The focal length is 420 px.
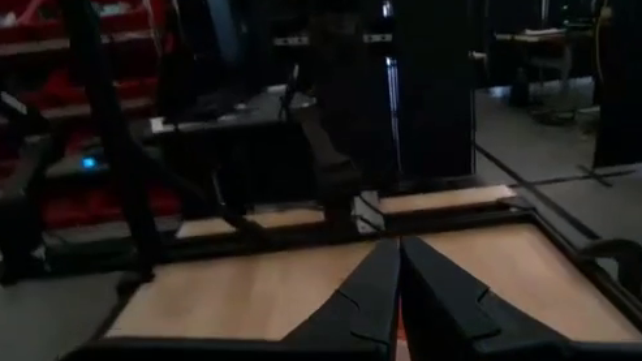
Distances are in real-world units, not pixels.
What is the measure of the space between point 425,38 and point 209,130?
1794 mm

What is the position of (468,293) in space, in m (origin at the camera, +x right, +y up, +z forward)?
(0.025, -0.019, 0.071)

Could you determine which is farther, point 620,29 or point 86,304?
point 620,29

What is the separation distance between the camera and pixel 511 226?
773 mm

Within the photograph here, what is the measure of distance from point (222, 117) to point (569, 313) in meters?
0.974

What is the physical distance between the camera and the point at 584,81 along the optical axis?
4.177m

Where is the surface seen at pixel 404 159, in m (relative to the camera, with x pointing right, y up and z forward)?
(0.544, 0.135, 2.739)

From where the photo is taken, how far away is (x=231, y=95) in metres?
1.441

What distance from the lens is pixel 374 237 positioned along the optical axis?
79.1 centimetres

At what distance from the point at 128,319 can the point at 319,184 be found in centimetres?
36.9

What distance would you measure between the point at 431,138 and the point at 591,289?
2.183m

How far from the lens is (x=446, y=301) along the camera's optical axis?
69 millimetres

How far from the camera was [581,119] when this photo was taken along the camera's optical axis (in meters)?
3.813

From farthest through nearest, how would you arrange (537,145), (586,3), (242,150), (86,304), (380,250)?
(586,3) > (537,145) > (242,150) > (86,304) > (380,250)

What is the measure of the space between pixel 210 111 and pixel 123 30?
3.684 feet

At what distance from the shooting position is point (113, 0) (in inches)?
85.58

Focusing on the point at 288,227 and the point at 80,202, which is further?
the point at 80,202

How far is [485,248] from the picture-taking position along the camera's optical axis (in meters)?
0.715

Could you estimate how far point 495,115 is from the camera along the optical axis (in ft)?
15.101

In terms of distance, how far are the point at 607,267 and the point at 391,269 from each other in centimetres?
68.5

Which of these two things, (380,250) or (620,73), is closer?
(380,250)

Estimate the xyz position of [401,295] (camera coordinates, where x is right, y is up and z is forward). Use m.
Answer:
(0.017, -0.024, 0.088)

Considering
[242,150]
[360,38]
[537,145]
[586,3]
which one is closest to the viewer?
[360,38]
